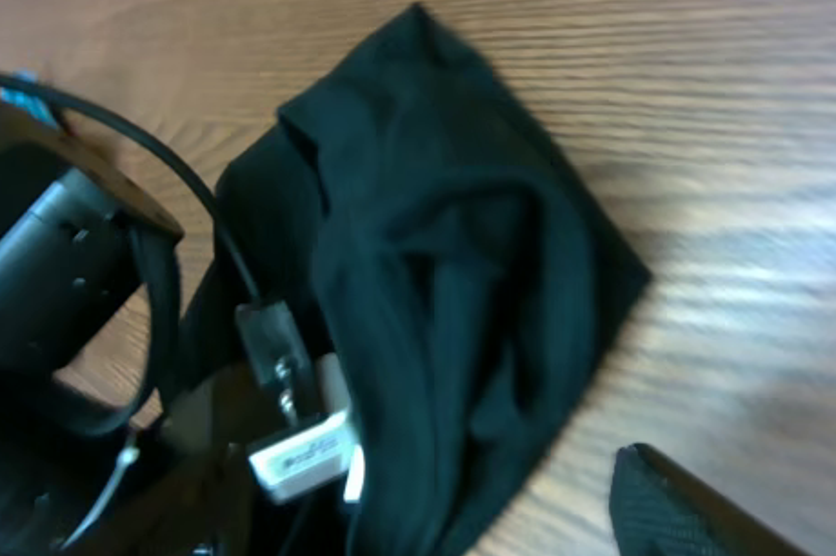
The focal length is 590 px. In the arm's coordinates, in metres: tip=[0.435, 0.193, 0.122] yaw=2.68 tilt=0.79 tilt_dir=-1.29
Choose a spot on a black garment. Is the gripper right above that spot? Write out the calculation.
Black garment: at (427, 233)
Spot straight below the gripper: (646, 399)
Offset right in the picture ≈ -0.056 m
Offset up in the picture ≈ 0.056 m
Picture right, in the arm's axes = (cos(yaw), sin(yaw)) = (cos(2.68), sin(2.68)) = (-0.895, 0.445)
Picture up, in the arm's axes = (-sin(yaw), cos(yaw)) = (-0.445, -0.895)
Move = offset right × picture right + offset up × picture up = -0.056 × (-0.895, 0.445) + 0.056 × (-0.445, -0.895) = (0.025, -0.075) m
New position = tip + move = (0.435, 0.193) + (0.025, -0.075) = (0.460, 0.118) m
Length of the move = √(0.025² + (-0.075)²) = 0.079 m
Lined up (within 0.02 m)? 0.079 ≥ 0.02, so no
